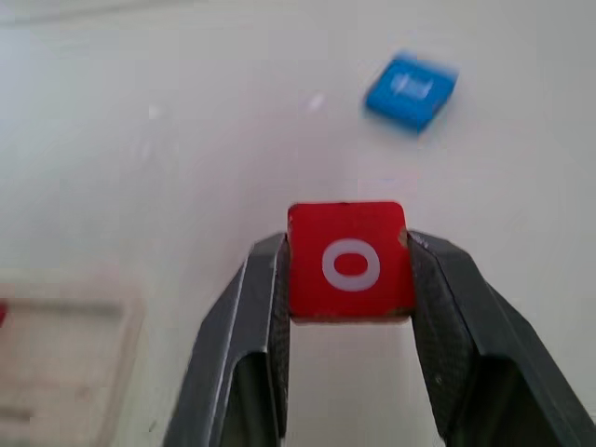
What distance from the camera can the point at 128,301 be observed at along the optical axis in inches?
6.05

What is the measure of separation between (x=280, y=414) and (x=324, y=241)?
0.154 feet

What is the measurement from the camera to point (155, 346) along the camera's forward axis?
0.144 m

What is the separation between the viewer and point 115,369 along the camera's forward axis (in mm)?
143

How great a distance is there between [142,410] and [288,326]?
8.7 cm

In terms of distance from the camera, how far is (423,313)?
8.2 cm

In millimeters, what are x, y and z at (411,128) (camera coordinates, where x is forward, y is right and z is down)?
(164, 53, -42)

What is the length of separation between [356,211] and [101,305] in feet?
0.384

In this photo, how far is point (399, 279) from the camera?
0.093 m

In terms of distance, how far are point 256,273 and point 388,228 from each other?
4.2 cm

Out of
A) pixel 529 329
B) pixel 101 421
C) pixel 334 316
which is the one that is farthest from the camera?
pixel 101 421

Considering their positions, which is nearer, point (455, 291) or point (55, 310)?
point (455, 291)

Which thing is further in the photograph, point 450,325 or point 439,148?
point 439,148

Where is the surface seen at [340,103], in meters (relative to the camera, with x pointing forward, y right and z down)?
(0.176, 0.022, -0.057)

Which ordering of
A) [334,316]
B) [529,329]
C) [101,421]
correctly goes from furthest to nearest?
[101,421] → [334,316] → [529,329]

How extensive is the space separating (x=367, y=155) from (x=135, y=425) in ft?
0.463

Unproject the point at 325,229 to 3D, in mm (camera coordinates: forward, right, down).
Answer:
(103, 9, 2)

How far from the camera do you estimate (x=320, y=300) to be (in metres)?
0.094

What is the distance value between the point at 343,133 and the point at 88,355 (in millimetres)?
143

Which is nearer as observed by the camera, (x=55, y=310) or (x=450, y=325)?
(x=450, y=325)

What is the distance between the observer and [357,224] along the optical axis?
0.103m

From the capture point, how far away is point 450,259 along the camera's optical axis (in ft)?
0.249

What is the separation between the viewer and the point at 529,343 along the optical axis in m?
0.061
